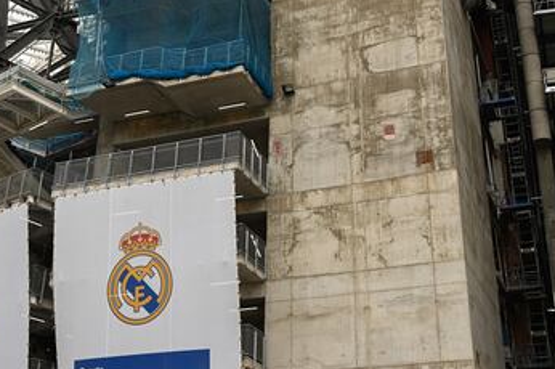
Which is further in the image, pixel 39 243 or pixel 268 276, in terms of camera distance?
pixel 39 243

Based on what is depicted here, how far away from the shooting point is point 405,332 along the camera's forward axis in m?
26.0

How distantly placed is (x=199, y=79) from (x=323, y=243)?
7543 mm

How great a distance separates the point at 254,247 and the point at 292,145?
423 centimetres

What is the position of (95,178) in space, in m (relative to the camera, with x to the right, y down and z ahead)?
(-6.55, -0.23, 30.15)

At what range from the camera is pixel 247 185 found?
29.1 metres

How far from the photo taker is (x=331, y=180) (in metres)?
28.9

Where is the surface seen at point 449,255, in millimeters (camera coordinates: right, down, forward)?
(5504, 2259, 26281)

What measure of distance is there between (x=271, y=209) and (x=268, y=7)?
8618 millimetres

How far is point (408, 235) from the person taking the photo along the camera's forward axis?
88.8ft

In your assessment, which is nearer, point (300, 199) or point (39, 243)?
point (300, 199)

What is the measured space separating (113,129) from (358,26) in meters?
10.9

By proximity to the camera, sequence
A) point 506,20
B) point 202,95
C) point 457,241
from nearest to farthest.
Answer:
point 457,241 < point 202,95 < point 506,20

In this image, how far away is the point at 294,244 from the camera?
28.6 m

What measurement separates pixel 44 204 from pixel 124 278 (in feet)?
22.0

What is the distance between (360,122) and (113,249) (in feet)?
31.5

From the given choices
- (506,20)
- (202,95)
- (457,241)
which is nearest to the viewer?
(457,241)

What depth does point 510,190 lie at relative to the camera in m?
38.9

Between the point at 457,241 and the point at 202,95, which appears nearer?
the point at 457,241

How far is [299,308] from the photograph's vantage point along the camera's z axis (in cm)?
2766

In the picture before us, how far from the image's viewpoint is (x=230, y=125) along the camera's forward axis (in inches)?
1261

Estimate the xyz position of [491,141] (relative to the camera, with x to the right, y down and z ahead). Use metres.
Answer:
(10.10, -2.01, 38.46)

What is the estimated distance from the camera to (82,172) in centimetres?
3066
